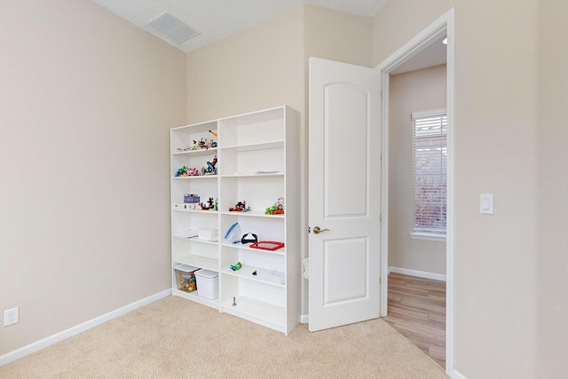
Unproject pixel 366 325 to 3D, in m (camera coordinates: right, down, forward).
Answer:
(0.74, 1.22, 2.17)

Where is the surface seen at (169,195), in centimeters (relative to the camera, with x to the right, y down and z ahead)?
(-135, 7, 285)

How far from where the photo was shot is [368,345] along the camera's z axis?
188 cm

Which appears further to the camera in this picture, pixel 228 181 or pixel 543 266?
pixel 228 181

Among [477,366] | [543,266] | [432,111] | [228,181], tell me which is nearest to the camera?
[543,266]

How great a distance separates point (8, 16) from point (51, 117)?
698mm

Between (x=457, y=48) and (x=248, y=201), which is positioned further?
(x=248, y=201)

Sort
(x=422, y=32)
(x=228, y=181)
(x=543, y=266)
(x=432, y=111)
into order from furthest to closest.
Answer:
(x=432, y=111)
(x=228, y=181)
(x=422, y=32)
(x=543, y=266)

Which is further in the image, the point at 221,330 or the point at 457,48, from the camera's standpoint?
the point at 221,330

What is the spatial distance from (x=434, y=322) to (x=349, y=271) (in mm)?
960

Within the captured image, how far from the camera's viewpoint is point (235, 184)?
8.49ft

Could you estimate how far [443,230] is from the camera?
3.21 m

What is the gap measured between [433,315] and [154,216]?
307cm

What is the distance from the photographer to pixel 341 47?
2293mm

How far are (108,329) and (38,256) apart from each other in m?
0.84

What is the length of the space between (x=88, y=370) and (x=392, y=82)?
438 cm

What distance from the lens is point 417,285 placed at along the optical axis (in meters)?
3.07

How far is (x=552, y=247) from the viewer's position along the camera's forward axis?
3.48 feet

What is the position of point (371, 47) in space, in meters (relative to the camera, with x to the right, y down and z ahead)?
(0.86, -1.40, 2.39)

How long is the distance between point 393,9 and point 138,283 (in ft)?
11.7

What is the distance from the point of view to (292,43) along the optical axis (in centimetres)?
226

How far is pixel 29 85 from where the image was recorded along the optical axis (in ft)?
5.98

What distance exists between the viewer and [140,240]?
8.41 feet
